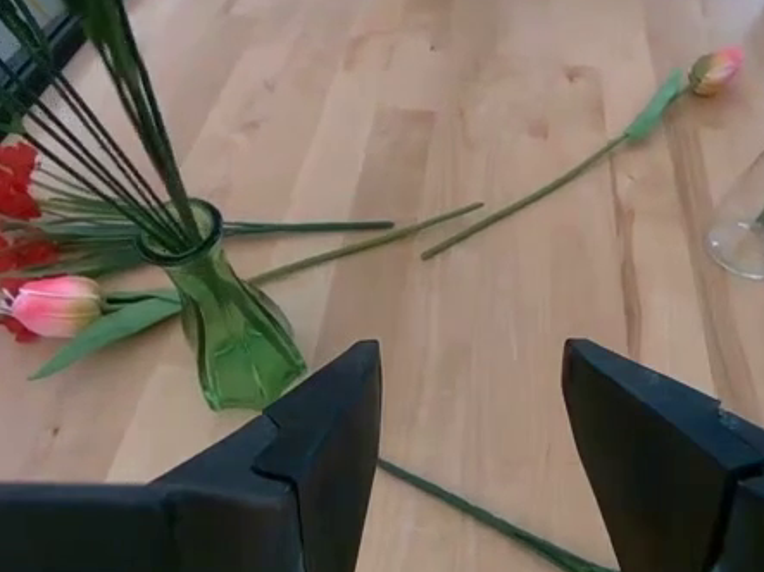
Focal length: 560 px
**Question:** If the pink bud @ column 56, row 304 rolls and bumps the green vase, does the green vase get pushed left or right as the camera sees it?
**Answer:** Right

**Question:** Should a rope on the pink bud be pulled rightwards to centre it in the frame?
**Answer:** Yes

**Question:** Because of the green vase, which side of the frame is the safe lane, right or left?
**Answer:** Right

